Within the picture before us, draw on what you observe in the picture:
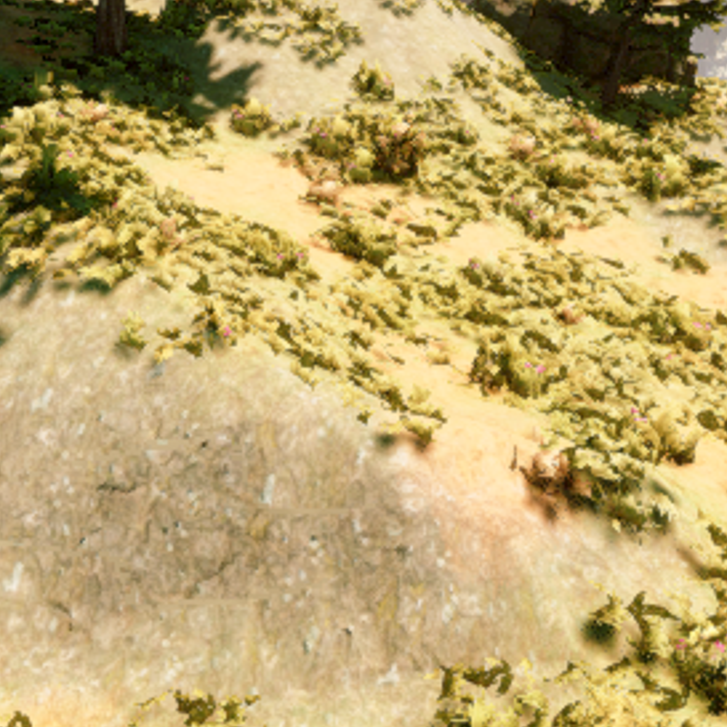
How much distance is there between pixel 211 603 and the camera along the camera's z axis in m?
6.31

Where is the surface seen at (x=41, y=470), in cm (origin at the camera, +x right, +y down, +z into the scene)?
(-255, 81, 662)

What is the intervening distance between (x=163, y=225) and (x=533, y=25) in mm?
15316

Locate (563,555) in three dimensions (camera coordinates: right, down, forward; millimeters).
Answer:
(1373, 1307, 6404)

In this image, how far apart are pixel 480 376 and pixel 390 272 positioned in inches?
83.4

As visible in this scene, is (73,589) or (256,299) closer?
(73,589)

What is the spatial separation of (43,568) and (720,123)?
55.7 ft

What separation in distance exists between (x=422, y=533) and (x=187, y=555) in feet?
5.67

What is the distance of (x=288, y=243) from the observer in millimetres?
9141

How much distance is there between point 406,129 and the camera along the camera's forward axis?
1172cm

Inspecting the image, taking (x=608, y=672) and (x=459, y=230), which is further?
(x=459, y=230)

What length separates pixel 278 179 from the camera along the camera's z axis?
1172 cm

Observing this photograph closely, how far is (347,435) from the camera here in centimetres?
631

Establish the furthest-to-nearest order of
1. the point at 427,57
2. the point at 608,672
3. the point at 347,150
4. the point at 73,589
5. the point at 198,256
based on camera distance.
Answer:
the point at 427,57 → the point at 347,150 → the point at 198,256 → the point at 73,589 → the point at 608,672

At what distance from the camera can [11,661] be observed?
6.33m

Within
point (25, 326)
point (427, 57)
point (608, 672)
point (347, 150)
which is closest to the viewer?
point (608, 672)

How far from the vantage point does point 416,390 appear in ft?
22.3

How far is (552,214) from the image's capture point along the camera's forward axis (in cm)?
1157

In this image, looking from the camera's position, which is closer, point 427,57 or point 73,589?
point 73,589

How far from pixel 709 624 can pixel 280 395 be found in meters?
3.31

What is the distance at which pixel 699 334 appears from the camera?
32.1 feet

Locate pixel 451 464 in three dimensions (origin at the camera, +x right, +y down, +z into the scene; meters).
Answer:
(0.60, 0.69, 6.34)

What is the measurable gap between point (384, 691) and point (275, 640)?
2.65 ft
